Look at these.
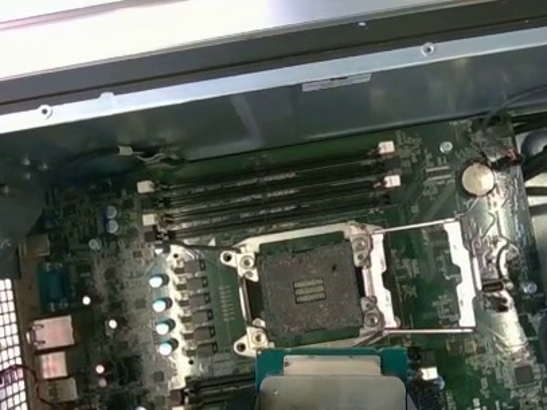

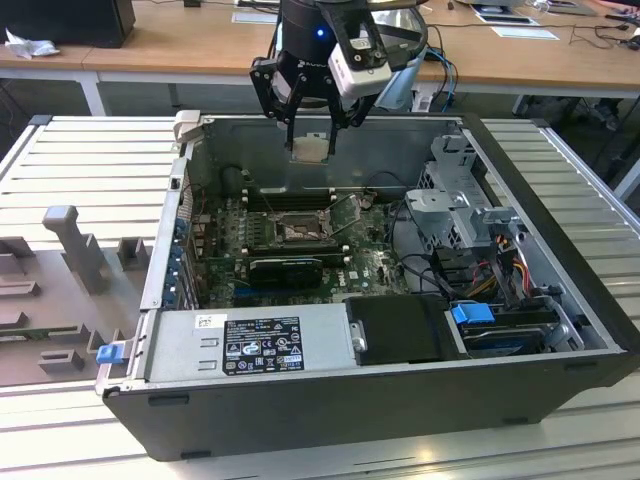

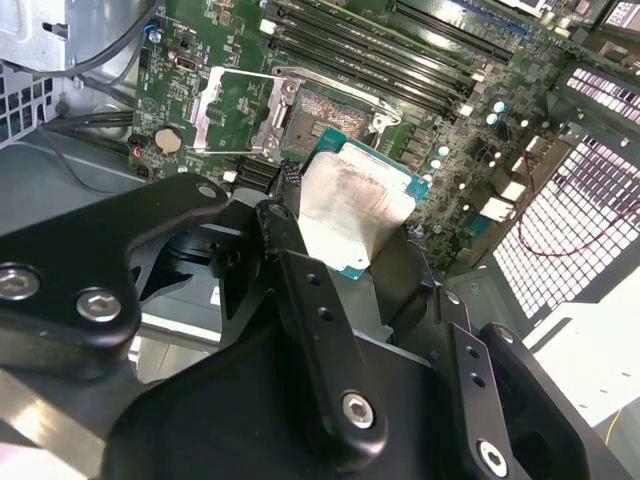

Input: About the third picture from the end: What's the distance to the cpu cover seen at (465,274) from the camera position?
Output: The camera's distance to the cpu cover seen at (465,274) comes out to 32.2 centimetres.
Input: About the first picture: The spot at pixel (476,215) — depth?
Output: Measured from the camera, the spot at pixel (476,215) is 32.5 centimetres away.
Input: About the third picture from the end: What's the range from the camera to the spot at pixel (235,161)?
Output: The spot at pixel (235,161) appears at a camera distance of 33.6 centimetres.
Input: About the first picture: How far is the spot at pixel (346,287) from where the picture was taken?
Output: The spot at pixel (346,287) appears at a camera distance of 32.2 centimetres.
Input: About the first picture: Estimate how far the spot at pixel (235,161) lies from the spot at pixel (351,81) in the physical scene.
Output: Going straight from the spot at pixel (351,81) to the spot at pixel (235,161) covers 12.5 centimetres.
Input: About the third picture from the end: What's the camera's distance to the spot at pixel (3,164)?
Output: The image puts the spot at pixel (3,164) at a depth of 26.0 centimetres.
